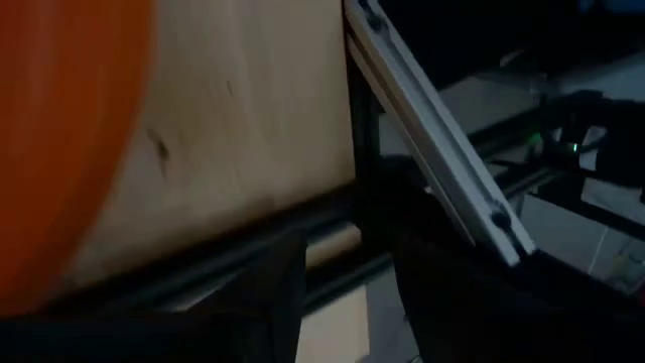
### Relative to the gripper, how far over to the left or right is the orange bowl at (60, 151)?
12.4 centimeters left

### How far in front of the tool tip does the orange bowl at (60, 151) sit along the approach axis, ignoring sideways offset?
3.9 centimeters

### Should the arm shift up or down, in the image from its camera, to be aimed at the orange bowl at (60, 151)?
up

